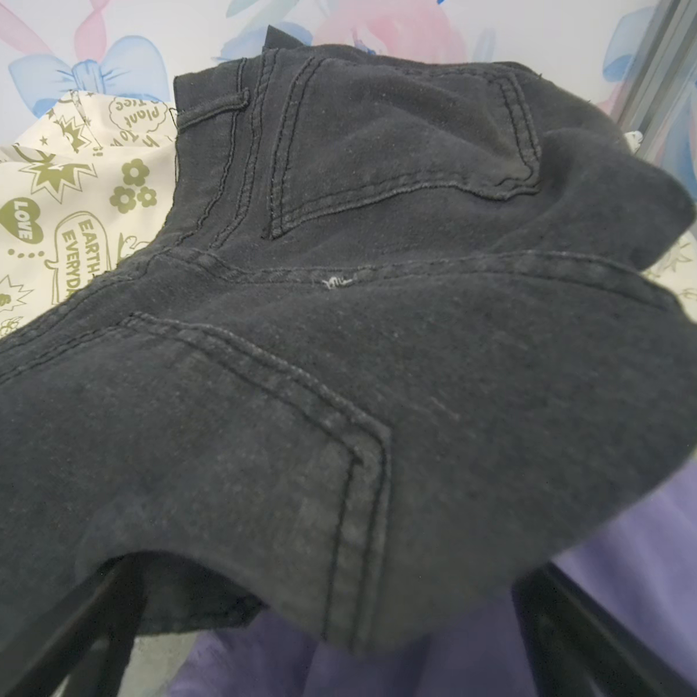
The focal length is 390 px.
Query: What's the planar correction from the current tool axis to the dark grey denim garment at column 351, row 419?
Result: 0.006 meters to the right, 0.037 meters up
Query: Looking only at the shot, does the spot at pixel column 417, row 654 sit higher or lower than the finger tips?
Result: lower
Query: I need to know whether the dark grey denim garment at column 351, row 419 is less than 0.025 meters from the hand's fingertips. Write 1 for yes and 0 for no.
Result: 0
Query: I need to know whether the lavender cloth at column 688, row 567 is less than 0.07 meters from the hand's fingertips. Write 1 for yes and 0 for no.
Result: 0
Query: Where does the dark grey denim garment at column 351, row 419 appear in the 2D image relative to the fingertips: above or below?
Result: above
